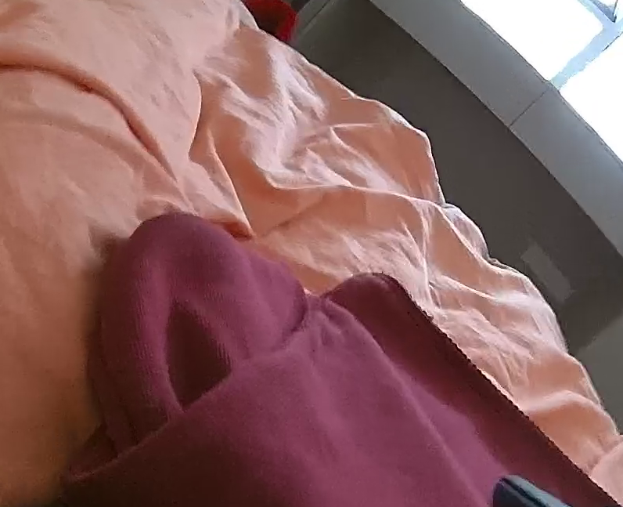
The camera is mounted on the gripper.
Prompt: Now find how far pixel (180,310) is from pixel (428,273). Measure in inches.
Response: Looks like 15.0 in.

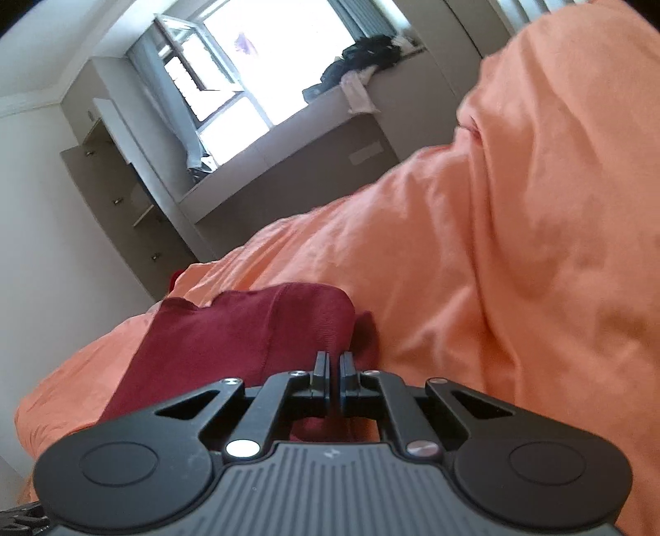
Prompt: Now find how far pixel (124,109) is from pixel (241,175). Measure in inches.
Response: Looks like 45.6 in.

